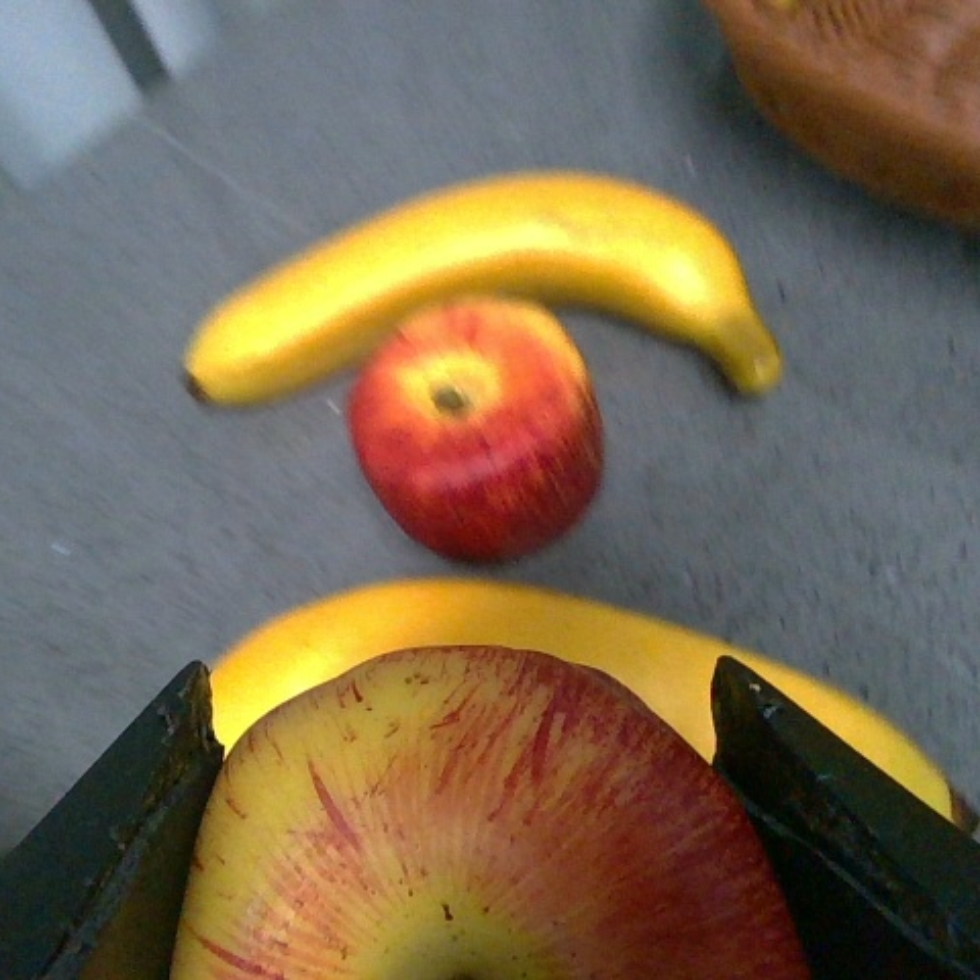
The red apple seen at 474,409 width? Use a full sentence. The physical width of the red apple seen at 474,409 comes out to 6.1cm.
